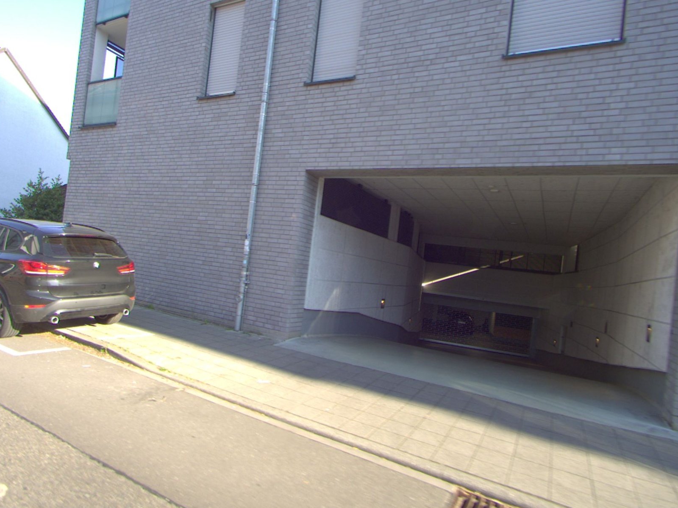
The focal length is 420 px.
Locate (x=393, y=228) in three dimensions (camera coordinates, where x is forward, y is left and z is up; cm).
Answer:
(1190, -152, 68)

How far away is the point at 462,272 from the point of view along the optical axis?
67.5ft

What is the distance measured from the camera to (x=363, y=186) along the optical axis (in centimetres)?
1014

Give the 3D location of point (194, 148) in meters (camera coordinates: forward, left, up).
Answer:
(8.83, 3.09, 2.16)

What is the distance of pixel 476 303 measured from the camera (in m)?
22.2

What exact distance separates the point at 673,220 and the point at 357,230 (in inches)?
220

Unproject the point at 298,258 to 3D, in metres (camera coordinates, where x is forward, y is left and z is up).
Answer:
(7.54, 0.74, -0.07)

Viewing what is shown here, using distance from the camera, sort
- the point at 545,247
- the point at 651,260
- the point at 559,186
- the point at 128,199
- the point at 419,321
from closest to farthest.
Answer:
the point at 651,260 < the point at 559,186 < the point at 128,199 < the point at 545,247 < the point at 419,321

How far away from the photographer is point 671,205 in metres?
6.22

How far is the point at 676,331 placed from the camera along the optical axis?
5.33 m

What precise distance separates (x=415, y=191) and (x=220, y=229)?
15.4ft

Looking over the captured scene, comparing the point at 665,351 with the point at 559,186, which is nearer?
the point at 665,351

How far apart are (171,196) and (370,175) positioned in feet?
14.8

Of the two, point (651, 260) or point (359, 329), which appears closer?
point (651, 260)

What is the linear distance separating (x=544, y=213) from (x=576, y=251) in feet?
24.9

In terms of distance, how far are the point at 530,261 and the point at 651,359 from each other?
571 inches

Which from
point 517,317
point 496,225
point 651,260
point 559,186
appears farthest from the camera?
point 517,317

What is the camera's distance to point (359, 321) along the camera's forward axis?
10472mm

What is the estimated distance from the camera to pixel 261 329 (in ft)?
25.0

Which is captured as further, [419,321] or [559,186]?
[419,321]

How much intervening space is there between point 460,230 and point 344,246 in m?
8.47

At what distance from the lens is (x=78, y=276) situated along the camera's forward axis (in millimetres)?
5741

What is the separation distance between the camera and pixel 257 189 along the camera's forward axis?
7924 mm
